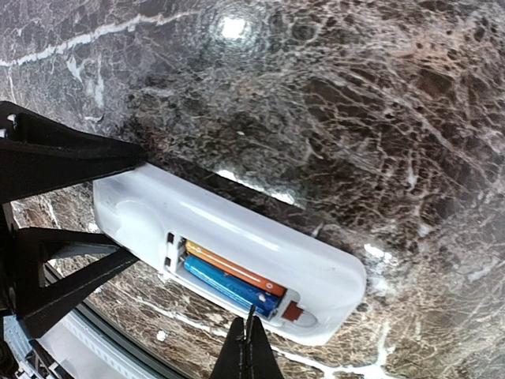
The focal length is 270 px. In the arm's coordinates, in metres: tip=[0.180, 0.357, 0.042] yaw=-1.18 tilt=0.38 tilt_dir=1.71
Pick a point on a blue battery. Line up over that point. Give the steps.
Blue battery: pixel (242, 292)
Going straight down, the gripper lands at: (254, 312)
Gap right in the picture ≈ -0.005 m
Gap up in the picture ≈ 0.010 m
Picture right, in the arm's axes = (cos(yaw), sin(yaw)) = (cos(-1.18), sin(-1.18)) = (0.381, -0.925)
Picture up, in the arm's axes = (-sin(yaw), cos(yaw)) = (0.925, 0.381)
Move = gap right * picture right + gap up * picture up = -0.005 * (0.381, -0.925) + 0.010 * (0.925, 0.381) = (0.007, 0.008) m
Goal = tip + move = (0.180, 0.357) + (0.007, 0.008) = (0.187, 0.365) m
Length of the move = sqrt(0.007^2 + 0.008^2) = 0.011 m
Already lined up (within 0.02 m)? 0.011 < 0.02, so yes
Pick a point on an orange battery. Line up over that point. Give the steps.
Orange battery: pixel (193, 249)
Going straight down, the gripper lands at: (254, 312)
Gap right in the picture ≈ -0.026 m
Gap up in the picture ≈ 0.024 m
Picture right, in the arm's axes = (cos(yaw), sin(yaw)) = (cos(-1.18), sin(-1.18)) = (0.381, -0.925)
Picture up, in the arm's axes = (-sin(yaw), cos(yaw)) = (0.925, 0.381)
Move = gap right * picture right + gap up * picture up = -0.026 * (0.381, -0.925) + 0.024 * (0.925, 0.381) = (0.012, 0.033) m
Goal = tip + move = (0.180, 0.357) + (0.012, 0.033) = (0.192, 0.390) m
Length of the move = sqrt(0.012^2 + 0.033^2) = 0.035 m
Already lined up (within 0.02 m)? 0.035 >= 0.02, so no
